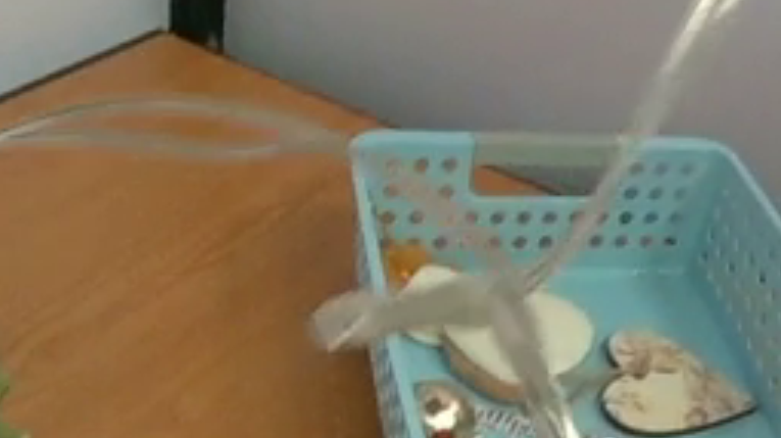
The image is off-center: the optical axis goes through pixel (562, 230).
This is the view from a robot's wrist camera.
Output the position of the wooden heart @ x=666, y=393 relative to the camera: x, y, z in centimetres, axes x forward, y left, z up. 59.7, -5.1, -8.1
